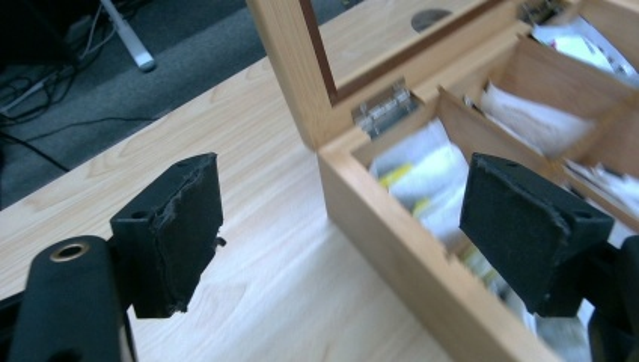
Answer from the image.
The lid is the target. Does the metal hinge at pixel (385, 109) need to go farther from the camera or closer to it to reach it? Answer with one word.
farther
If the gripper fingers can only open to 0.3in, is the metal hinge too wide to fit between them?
yes
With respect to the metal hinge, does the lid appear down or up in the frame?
up
